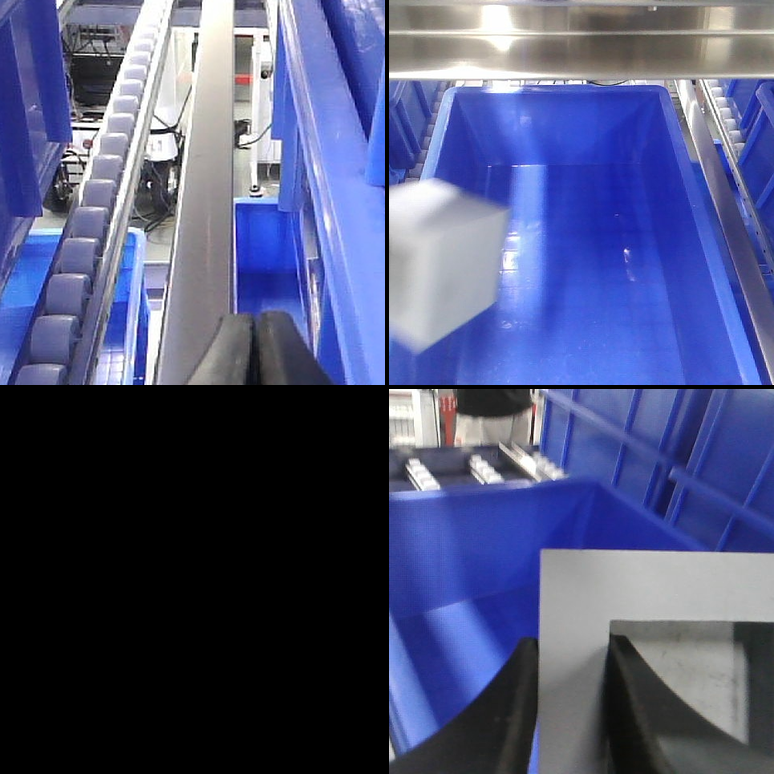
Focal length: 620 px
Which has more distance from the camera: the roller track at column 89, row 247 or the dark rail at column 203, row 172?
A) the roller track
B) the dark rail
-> B)
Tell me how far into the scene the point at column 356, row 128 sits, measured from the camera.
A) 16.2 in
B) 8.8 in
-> B)
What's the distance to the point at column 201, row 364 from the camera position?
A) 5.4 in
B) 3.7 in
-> B)
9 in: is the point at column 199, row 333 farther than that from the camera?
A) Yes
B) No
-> A)
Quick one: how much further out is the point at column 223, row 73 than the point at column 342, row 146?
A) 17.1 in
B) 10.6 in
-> A)
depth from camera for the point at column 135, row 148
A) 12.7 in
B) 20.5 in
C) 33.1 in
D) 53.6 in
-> B)
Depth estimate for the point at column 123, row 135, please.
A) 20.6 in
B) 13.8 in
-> A)
